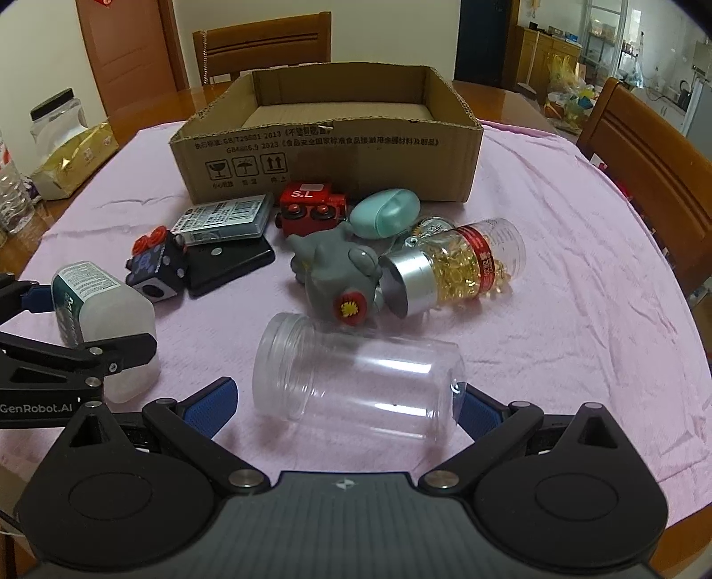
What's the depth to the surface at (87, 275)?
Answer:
15 cm
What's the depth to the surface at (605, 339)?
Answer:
18 cm
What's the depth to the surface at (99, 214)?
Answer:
29 cm
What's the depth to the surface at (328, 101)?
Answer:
40 cm
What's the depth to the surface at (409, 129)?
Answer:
21 cm
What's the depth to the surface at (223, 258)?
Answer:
23 cm
